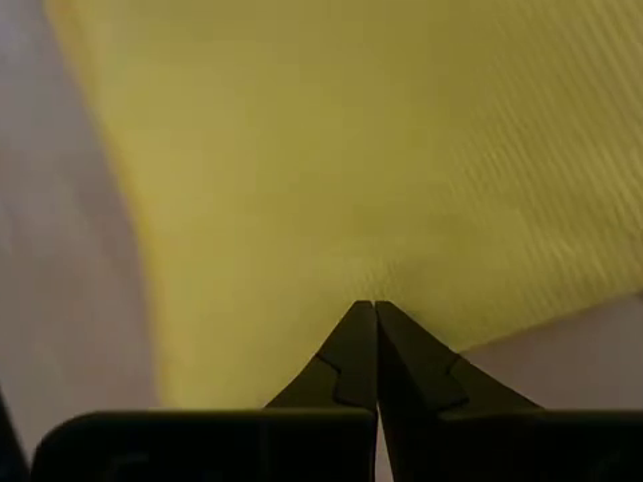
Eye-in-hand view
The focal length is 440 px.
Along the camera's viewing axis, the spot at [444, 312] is 11.2 cm out.
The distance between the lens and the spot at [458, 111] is 10.8 cm.
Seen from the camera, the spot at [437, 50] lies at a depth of 11.0 cm.
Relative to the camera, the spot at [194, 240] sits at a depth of 15.2 cm.
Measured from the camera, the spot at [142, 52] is 16.2 cm away.
